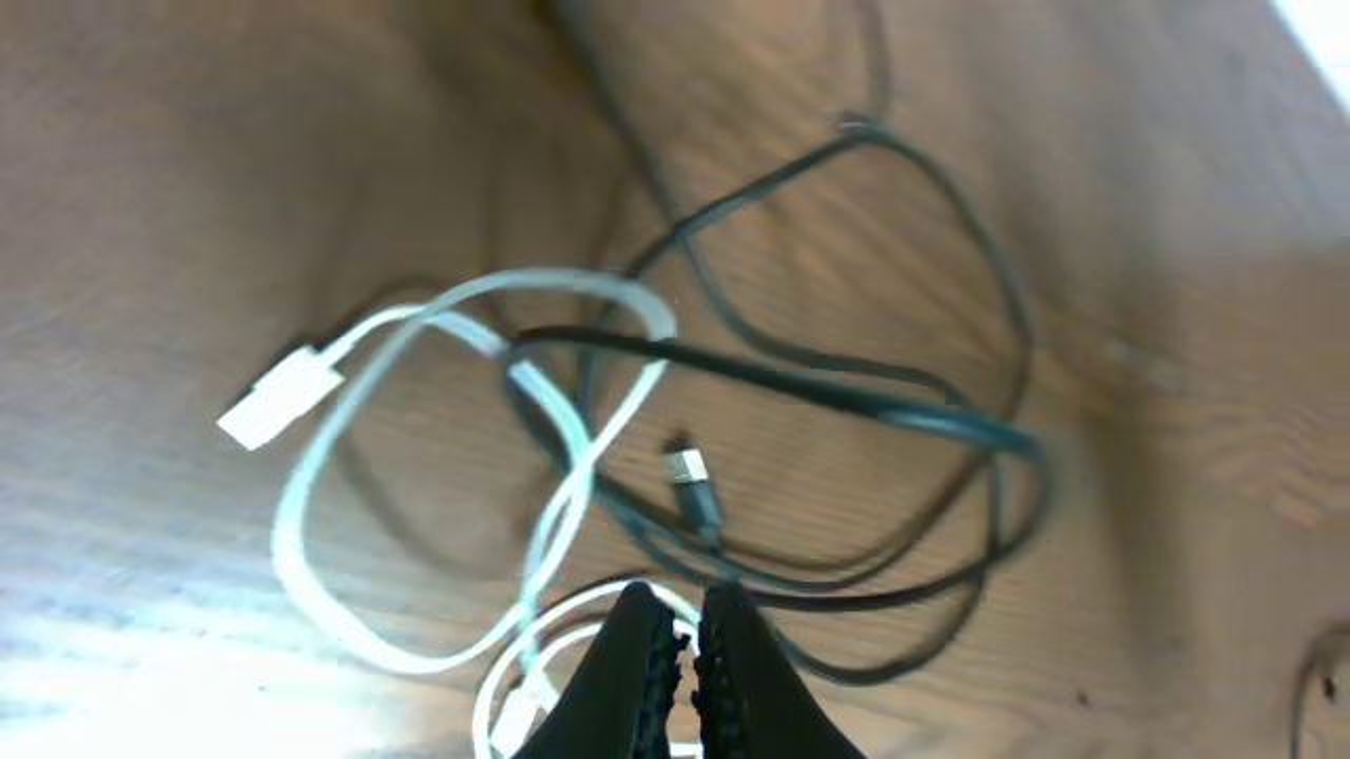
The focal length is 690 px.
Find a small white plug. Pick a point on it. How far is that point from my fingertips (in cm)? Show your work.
Where the fingertips would meet: at (674, 622), depth ~ 9.5 cm
Small white plug: at (298, 382), depth ~ 18.4 cm
Forward = object depth - fingertip depth = 18.4 - 9.5 = 8.9 cm
Right of the fingertips ~ -10.2 cm
Down from the fingertips ~ -3.3 cm
Straight-line distance = sqrt(forward**2 + right**2 + down**2) = sqrt(8.9**2 + (-10.2)**2 + (-3.3)**2) = 13.9 cm
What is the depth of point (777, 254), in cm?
26.7
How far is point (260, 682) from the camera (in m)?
0.183
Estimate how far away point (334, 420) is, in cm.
19.0
